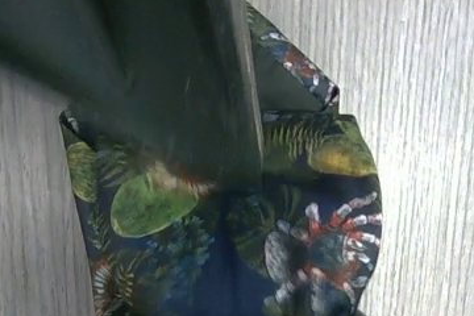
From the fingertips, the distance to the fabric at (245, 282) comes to 37mm.
